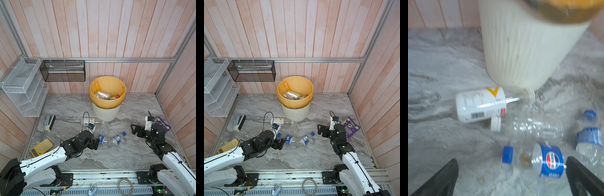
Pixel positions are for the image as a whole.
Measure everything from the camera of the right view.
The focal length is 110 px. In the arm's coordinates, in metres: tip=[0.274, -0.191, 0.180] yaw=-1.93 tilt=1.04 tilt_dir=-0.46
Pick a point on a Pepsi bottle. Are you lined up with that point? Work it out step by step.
Pepsi bottle: at (548, 159)
Spot straight below the gripper: (498, 172)
Gap right in the picture ≈ 0.088 m
Gap up in the picture ≈ 0.017 m
Picture right, in the arm's axes = (cos(yaw), sin(yaw)) = (cos(-1.93), sin(-1.93)) = (-0.352, -0.936)
Picture up, in the arm's axes = (-sin(yaw), cos(yaw)) = (0.936, -0.352)
Move = gap right × picture right + gap up × picture up = 0.088 × (-0.352, -0.936) + 0.017 × (0.936, -0.352) = (-0.015, -0.088) m
Target = tip + move = (0.274, -0.191) + (-0.015, -0.088) = (0.259, -0.279) m
Length of the move = √((-0.015)² + (-0.088)²) = 0.089 m
Lined up (within 0.02 m)? 0.089 ≥ 0.02, so no
